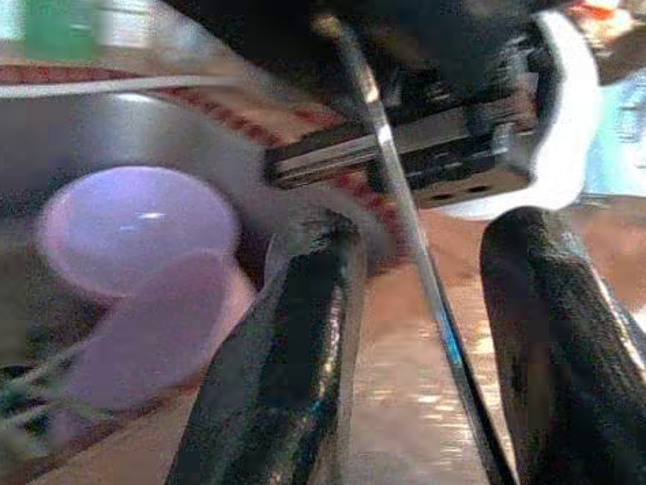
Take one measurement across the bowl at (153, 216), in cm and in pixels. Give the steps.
True size ≈ 14.6 cm
Edges: (48, 261), (215, 191)
Size in pixels = sqrt((215 - 48)^2 + (261 - 191)^2) = 181 px
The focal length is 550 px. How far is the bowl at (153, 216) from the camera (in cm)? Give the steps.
Depth = focal length * true size / size in pixels = 550 * 14.6 / 181 = 44.4 cm
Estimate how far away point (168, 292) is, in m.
0.39
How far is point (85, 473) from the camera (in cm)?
16.6
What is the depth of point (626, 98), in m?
0.21
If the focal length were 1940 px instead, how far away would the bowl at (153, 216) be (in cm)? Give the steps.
Depth = focal length * true size / size in pixels = 1940 * 14.6 / 181 = 156.5 cm
